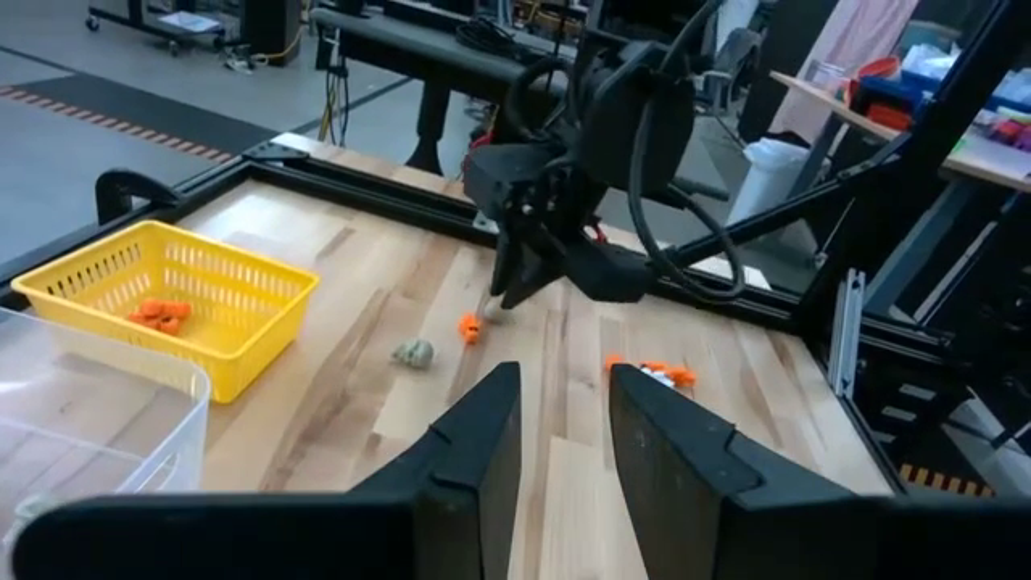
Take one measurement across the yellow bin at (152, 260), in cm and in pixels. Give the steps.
Actual size ≈ 15.4 cm
Edges: (80, 248), (284, 347)
Size in pixels = √((284 - 80)² + (347 - 248)²) = 227 px
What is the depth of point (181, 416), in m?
0.341
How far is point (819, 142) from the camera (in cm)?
302.1
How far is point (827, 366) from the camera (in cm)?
60.5
